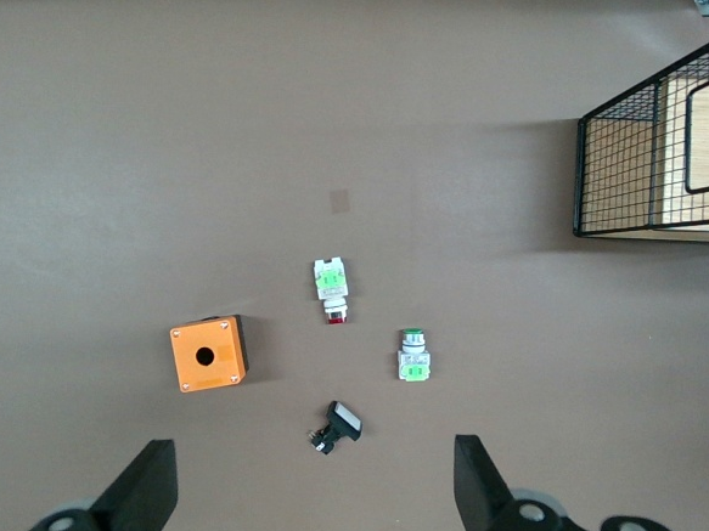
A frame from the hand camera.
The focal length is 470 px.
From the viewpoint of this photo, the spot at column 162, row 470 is 13.7 cm away.
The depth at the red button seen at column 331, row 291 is 59.2 cm.
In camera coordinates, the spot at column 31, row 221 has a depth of 59.3 cm.
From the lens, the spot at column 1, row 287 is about 59.3 cm away.
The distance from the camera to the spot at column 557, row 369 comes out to 63.2 cm.
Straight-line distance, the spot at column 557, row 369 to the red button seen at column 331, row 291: 32.3 cm.
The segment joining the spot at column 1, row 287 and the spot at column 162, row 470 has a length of 60.5 cm.
